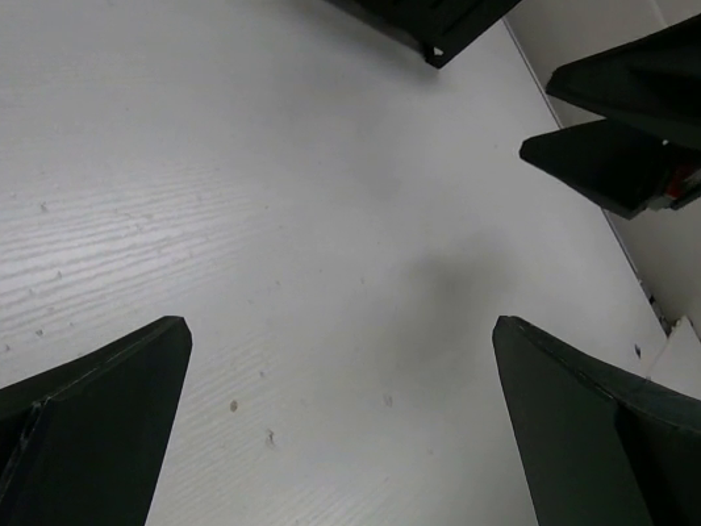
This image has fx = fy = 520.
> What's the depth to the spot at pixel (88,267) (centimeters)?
roughly 25.2 cm
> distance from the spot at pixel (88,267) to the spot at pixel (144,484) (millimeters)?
roughly 162 mm
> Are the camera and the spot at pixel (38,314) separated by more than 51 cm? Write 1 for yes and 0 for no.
0
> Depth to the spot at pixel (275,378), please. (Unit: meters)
roughly 0.292 m
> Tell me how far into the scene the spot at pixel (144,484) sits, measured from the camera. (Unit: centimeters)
roughly 12.0 cm
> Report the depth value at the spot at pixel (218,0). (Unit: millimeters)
roughly 371 mm
